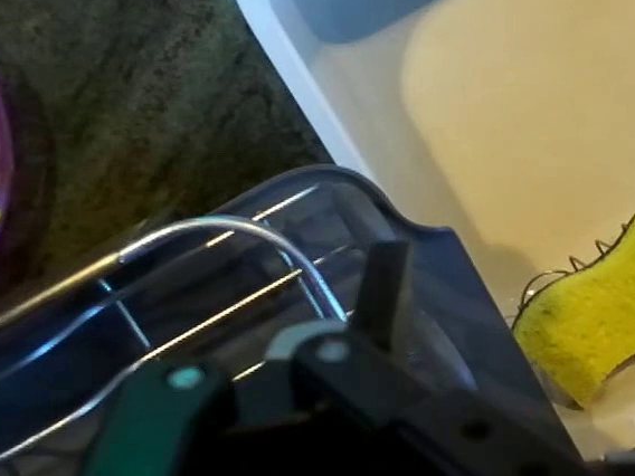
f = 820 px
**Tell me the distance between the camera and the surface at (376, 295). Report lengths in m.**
The depth is 0.136 m.

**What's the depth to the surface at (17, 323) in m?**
Looks like 0.391 m.

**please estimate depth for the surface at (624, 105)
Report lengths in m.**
Looks like 0.649 m.

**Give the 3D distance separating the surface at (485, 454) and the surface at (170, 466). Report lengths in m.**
Somewhere around 0.035 m.

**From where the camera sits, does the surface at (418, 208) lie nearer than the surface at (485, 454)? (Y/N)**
N.

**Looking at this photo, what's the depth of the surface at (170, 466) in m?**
Roughly 0.097 m.

